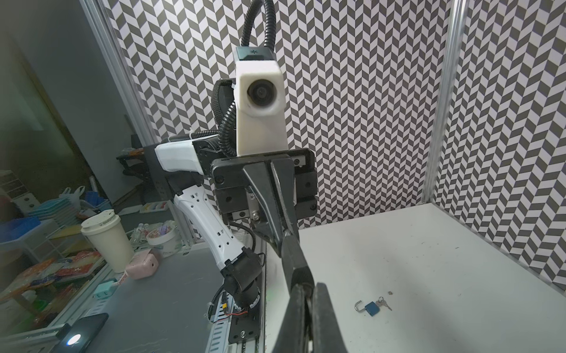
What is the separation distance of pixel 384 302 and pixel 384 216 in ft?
1.196

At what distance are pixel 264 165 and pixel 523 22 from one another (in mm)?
763

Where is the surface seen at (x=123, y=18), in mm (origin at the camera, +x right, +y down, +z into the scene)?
(-468, -408, 508)

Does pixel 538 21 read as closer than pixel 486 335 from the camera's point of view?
No

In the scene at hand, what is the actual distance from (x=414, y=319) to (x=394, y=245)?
9.37 inches

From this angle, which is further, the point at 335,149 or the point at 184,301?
the point at 335,149

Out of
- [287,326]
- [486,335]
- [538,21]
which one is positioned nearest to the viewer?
[287,326]

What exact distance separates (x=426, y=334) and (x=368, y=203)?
1.645 feet

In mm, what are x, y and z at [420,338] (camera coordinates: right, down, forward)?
(245, 302, 415)

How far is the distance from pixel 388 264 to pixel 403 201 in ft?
1.284

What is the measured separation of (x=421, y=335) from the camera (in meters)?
0.422

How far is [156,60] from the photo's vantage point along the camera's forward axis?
551 mm

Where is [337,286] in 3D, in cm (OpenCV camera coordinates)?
(9.0, 25.7, 54.5)

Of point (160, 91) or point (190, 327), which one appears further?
point (160, 91)

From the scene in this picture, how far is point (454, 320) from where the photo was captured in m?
0.441

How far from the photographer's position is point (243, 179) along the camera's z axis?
17.3cm

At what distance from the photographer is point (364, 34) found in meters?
0.616

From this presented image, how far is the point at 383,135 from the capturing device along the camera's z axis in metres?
0.760

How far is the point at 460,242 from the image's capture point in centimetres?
64.3

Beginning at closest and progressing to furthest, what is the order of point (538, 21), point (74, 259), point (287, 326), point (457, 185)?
point (287, 326), point (538, 21), point (457, 185), point (74, 259)

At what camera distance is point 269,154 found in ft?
0.608

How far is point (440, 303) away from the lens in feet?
1.568

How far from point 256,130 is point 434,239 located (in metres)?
0.724
